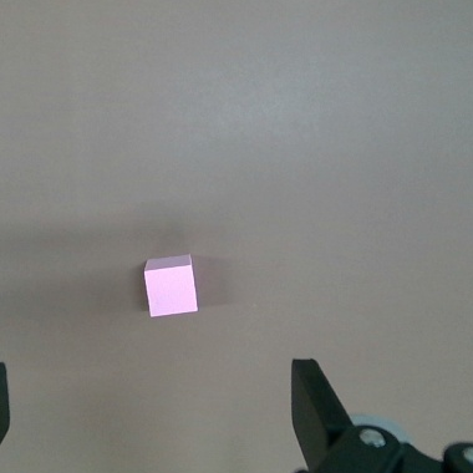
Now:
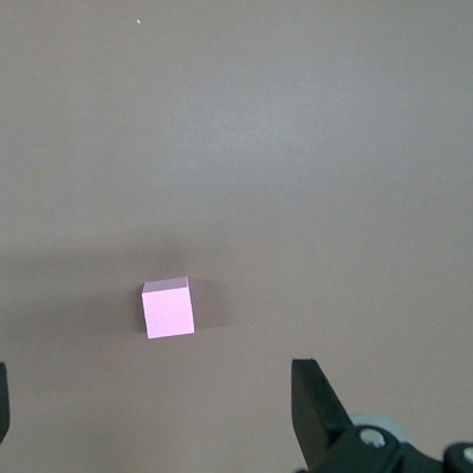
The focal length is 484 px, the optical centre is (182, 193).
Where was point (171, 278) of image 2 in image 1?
[173, 255]
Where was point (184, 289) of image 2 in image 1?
[187, 267]
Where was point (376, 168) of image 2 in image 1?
[385, 144]
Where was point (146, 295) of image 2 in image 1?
[148, 273]
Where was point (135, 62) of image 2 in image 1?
[137, 33]
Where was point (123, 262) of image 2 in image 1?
[125, 239]
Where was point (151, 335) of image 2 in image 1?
[153, 313]
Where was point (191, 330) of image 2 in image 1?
[194, 308]
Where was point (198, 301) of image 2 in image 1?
[201, 279]
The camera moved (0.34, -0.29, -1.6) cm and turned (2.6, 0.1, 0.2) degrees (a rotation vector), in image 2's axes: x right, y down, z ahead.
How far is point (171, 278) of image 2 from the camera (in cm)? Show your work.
Match in image 1: (173, 255)
Lens distortion: small
Without the rotation = (173, 255) rotated by (-2.6, -0.1, -0.2) degrees = (172, 278)
Parallax in x = 172 - 171 = 1 px, too small to triangulate
Estimated depth ~ 67.2 cm
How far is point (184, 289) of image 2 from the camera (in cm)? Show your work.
Match in image 1: (187, 267)
Lens distortion: small
Without the rotation = (187, 267) rotated by (-2.6, -0.1, -0.2) degrees = (186, 290)
Parallax in x = 186 - 184 = 2 px, too small to triangulate
Estimated depth ~ 61.7 cm
